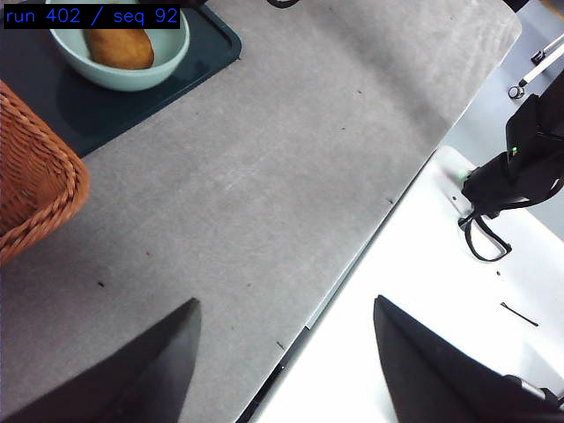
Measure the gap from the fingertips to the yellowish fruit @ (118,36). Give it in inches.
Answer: 13.7
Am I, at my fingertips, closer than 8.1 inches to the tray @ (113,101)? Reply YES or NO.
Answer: NO
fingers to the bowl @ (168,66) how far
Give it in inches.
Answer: 12.3
